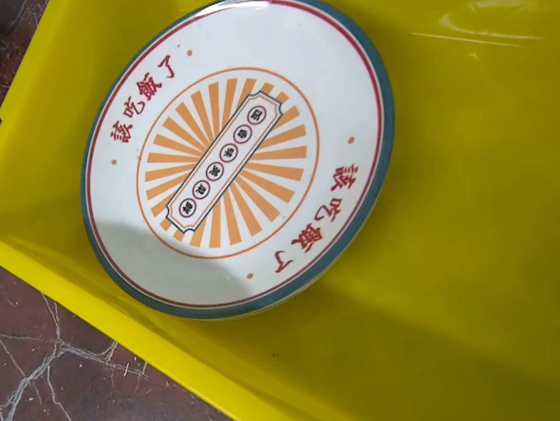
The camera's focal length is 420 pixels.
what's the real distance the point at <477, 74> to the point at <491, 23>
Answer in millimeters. 24 mm
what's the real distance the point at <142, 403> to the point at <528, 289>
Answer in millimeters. 231 mm
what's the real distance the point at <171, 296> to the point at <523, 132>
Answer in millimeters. 208 mm
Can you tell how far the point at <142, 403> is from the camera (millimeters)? 266 mm
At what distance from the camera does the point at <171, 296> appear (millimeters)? 240 mm
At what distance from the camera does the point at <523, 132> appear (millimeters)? 270 mm
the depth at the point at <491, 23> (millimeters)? 279 mm
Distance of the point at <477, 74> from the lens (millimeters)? 286 mm
